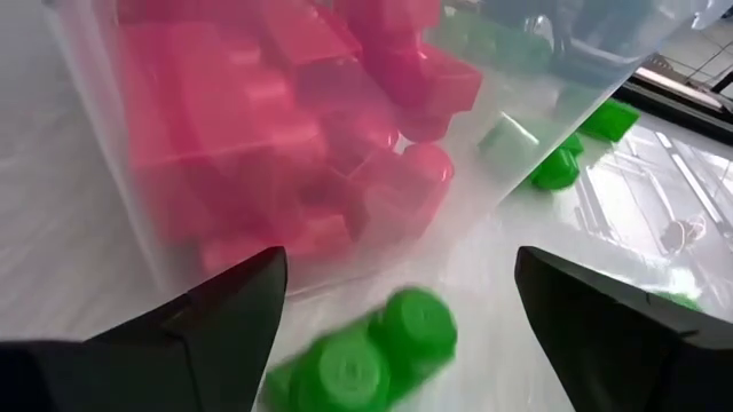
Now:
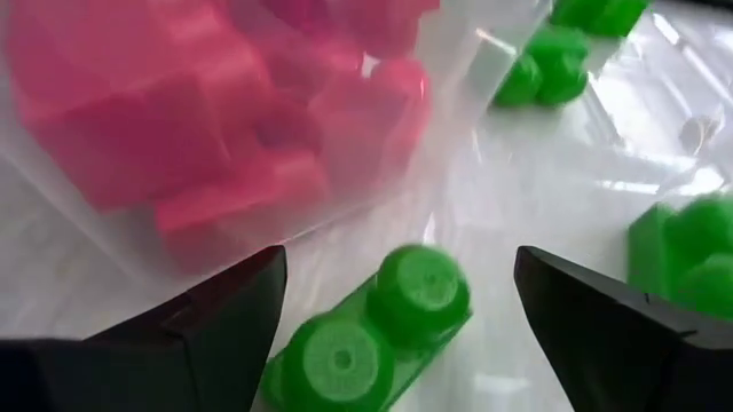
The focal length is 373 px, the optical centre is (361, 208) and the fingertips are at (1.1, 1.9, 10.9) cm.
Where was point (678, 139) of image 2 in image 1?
[661, 238]
